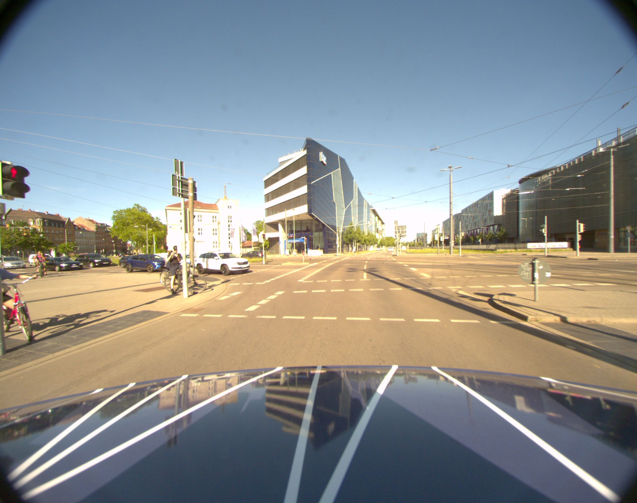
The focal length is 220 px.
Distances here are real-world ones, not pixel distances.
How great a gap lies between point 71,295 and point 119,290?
1434 mm

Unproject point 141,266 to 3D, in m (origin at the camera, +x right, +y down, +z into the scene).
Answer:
(-15.32, 1.10, 19.21)

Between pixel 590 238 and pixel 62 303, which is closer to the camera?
pixel 62 303

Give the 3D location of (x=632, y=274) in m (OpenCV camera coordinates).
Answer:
(14.57, 0.97, 10.41)

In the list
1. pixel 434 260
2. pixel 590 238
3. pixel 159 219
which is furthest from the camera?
pixel 159 219

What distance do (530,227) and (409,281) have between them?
9576 centimetres

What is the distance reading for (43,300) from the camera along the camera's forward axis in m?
8.11

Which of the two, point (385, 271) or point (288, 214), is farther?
point (288, 214)

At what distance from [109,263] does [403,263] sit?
1349 inches

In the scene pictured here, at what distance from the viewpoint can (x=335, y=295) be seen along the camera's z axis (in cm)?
801

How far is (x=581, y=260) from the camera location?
19.1 meters

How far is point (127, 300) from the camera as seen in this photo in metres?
7.92

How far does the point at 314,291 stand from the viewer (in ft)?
29.5

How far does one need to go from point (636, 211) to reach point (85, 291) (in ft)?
258

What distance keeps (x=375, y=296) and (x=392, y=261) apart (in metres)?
16.3

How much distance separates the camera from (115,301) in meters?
7.81

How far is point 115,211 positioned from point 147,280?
265 feet

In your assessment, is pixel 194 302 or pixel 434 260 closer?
pixel 194 302

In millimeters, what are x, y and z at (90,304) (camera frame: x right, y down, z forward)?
(-7569, 1661, 7390)

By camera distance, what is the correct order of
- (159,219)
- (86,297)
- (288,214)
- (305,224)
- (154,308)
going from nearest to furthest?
1. (154,308)
2. (86,297)
3. (288,214)
4. (305,224)
5. (159,219)

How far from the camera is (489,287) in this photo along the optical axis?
840 centimetres

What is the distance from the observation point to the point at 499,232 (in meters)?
75.6

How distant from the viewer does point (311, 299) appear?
7608mm
